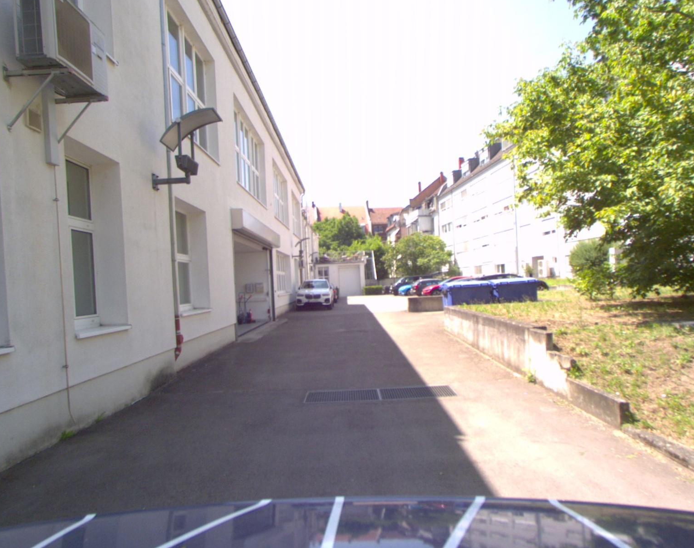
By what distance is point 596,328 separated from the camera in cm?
652

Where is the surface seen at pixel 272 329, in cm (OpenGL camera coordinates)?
(-280, -212, -1550)

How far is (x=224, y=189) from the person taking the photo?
11.3 metres

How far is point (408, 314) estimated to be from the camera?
57.8ft

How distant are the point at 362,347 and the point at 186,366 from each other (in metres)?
4.04

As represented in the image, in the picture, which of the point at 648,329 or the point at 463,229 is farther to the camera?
the point at 463,229

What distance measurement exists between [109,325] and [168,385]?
1736 millimetres

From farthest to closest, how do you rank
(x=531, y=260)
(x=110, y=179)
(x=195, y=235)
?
(x=531, y=260) > (x=195, y=235) > (x=110, y=179)

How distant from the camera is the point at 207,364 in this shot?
901 centimetres

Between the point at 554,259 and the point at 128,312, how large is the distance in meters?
33.6

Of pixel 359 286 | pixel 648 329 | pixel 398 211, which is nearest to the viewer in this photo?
pixel 648 329

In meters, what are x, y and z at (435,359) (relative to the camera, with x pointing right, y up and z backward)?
(1.78, -1.72, -8.29)

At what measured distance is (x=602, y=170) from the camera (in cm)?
671

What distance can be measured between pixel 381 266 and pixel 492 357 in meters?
50.8

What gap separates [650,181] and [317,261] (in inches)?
1652

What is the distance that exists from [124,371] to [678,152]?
7.77m

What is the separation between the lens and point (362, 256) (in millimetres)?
55686

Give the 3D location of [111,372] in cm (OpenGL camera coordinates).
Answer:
(-306, -128, -530)

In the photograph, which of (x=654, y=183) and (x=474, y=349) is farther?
(x=474, y=349)

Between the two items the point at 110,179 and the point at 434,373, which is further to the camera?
the point at 434,373

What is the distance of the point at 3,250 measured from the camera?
3.75 metres

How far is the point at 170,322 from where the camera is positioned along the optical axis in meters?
7.15

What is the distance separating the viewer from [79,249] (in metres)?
5.67
